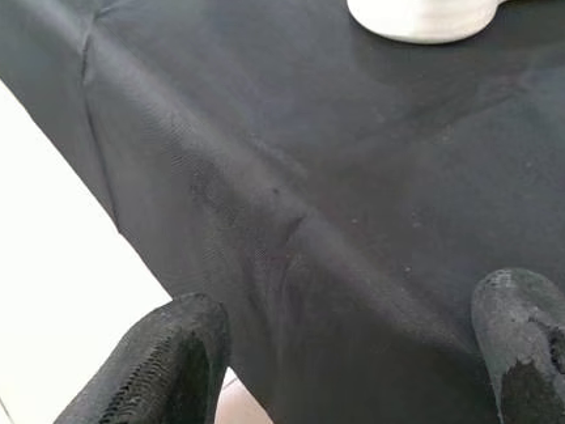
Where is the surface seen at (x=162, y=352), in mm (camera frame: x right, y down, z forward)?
(-17, 20, 74)

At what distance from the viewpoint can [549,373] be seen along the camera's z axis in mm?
68

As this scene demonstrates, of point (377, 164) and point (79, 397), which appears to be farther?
point (377, 164)

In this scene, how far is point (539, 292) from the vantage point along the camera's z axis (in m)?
0.084

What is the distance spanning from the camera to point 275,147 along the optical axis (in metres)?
0.188

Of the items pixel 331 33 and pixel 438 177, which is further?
pixel 331 33

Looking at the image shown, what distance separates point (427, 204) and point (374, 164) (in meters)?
0.025

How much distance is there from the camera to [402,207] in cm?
16.2

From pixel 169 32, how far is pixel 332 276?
149 mm

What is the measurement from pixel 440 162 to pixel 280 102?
0.217ft

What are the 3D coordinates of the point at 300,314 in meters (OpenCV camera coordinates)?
(0.006, 0.034, 0.171)

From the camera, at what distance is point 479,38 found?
0.220m

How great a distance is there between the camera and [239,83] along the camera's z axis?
215mm

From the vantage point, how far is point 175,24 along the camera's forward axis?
249 millimetres

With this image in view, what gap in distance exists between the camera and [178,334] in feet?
0.262

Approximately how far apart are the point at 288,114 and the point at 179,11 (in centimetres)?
9.7

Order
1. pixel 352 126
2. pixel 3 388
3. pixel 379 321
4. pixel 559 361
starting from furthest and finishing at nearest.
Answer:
pixel 3 388, pixel 352 126, pixel 379 321, pixel 559 361

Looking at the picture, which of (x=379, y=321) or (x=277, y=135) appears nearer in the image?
(x=379, y=321)

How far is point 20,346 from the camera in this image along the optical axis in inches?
34.64

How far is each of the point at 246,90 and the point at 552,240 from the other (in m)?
0.125

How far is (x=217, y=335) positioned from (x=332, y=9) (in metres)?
0.194

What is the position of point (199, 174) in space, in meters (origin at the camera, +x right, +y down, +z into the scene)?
(-0.032, -0.014, 0.204)

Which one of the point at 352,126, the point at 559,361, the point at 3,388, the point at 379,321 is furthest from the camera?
the point at 3,388
